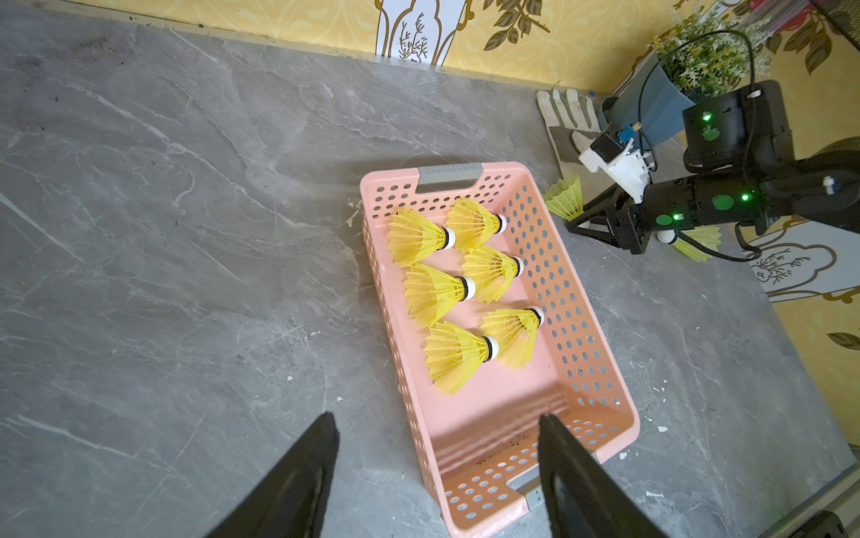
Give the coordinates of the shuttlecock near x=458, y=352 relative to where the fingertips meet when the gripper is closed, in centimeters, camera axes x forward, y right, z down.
20.4, 2.6, 3.5
